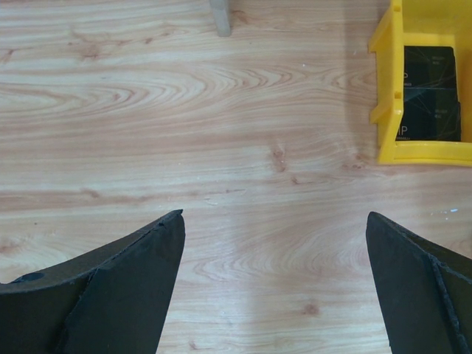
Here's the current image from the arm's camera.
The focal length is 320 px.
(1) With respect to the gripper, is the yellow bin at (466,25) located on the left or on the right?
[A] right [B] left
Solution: [A]
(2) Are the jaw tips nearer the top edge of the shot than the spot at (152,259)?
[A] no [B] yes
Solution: [B]
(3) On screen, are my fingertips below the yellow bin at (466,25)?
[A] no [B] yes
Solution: [B]
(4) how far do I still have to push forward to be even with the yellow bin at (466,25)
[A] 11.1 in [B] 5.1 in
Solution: [A]
